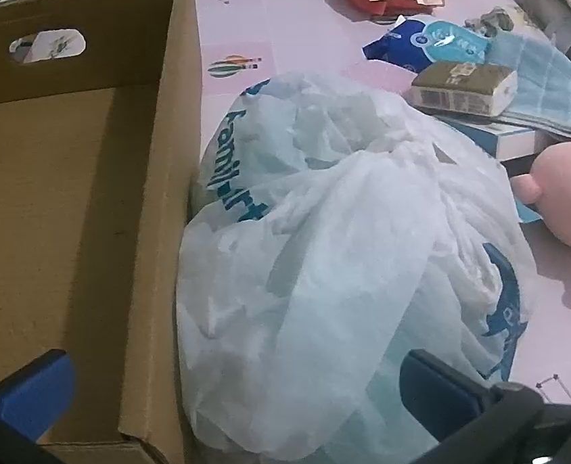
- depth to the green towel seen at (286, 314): no green towel visible
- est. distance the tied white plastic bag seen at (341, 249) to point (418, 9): 48 cm
